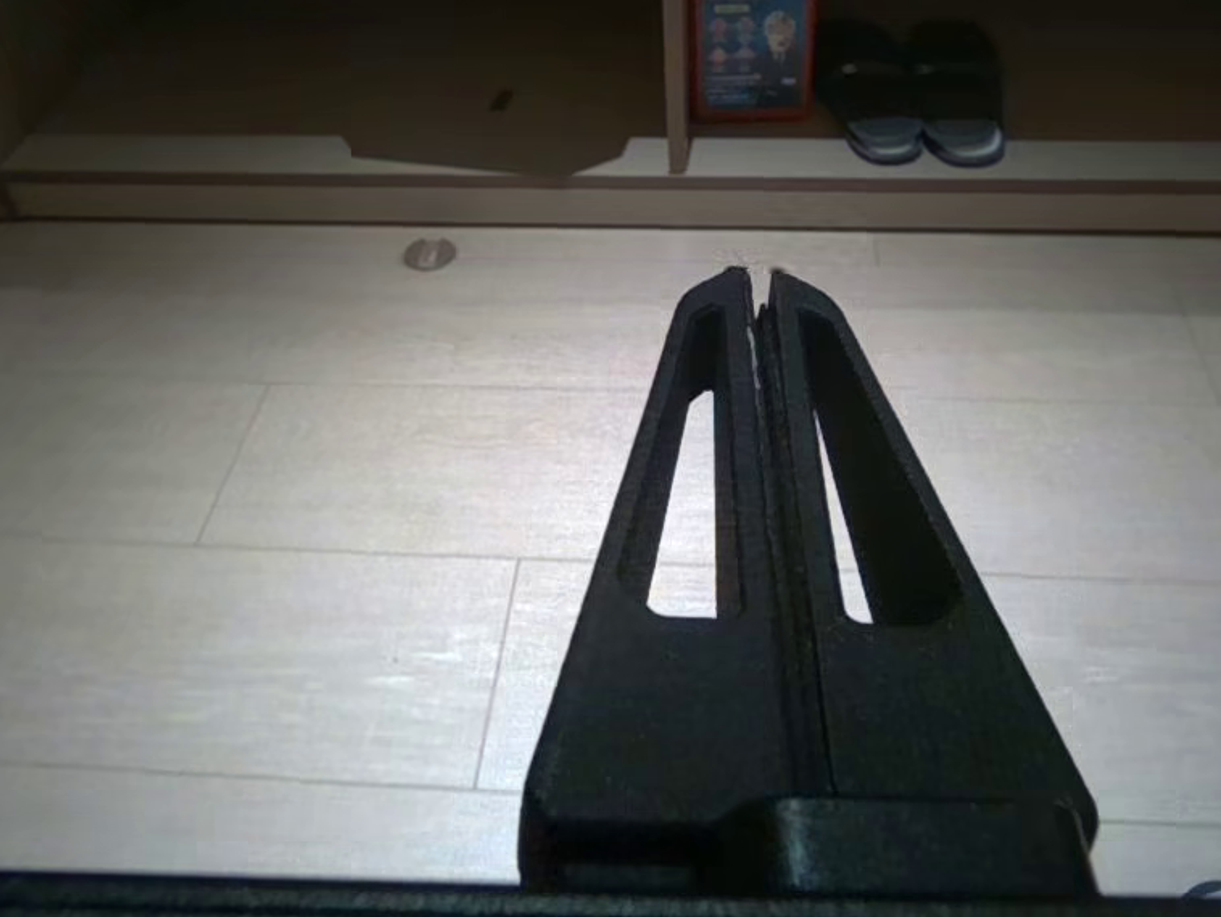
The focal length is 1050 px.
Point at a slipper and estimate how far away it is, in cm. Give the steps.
Position in the image: (864, 70)
Endpoints: (820, 100), (912, 84)
Apparent size = sqrt((912 - 820)**2 + (100 - 84)**2) = 93 px
True size ~ 10.6 cm
Depth = focal length * true size / apparent size = 1050 * 10.6 / 93 = 119.7 cm
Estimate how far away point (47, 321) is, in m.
1.11
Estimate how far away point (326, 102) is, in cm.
126.6
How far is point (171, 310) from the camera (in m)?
1.12
